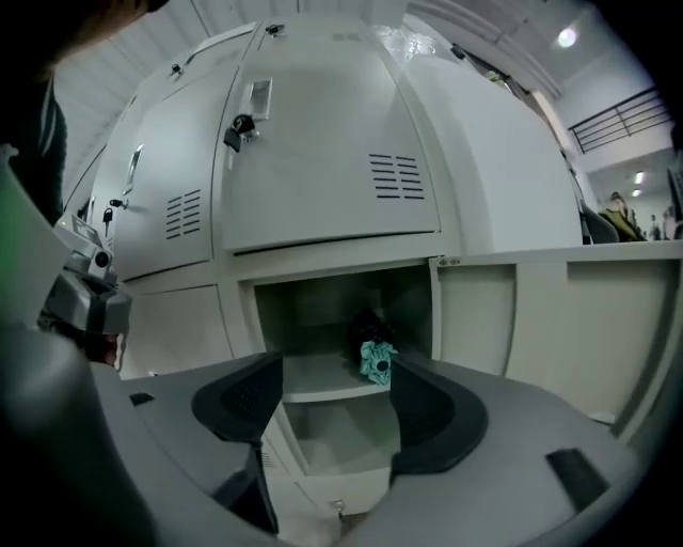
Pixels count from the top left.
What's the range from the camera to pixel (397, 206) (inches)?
Approximately 6.9 in
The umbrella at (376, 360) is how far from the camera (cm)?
Approximately 24.9 cm
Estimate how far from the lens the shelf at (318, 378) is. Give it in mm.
Approximately 263 mm
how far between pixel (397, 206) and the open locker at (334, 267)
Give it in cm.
Approximately 10.3 cm
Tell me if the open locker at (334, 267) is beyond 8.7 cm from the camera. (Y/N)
Y
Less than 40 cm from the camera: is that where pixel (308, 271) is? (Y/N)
Y
